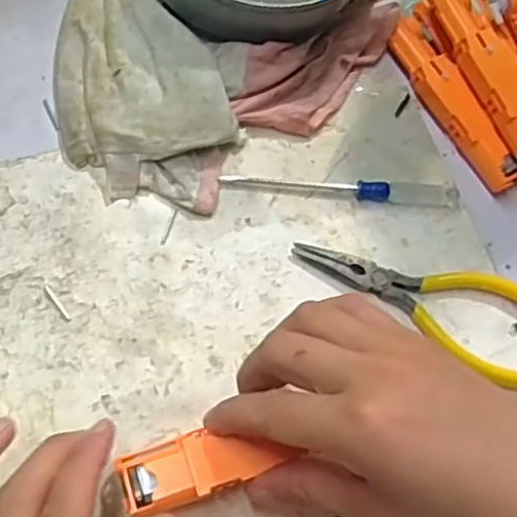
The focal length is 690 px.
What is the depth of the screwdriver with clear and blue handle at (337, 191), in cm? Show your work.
Endpoints: (218, 182), (458, 197)
Real span ≈ 13.0 cm
Span in the image = √((458 - 218)² + (197 - 182)²) = 240 px
Distance from the camera = focal length · real span / span in the image = 690 · 13.0 / 240 = 37.4 cm
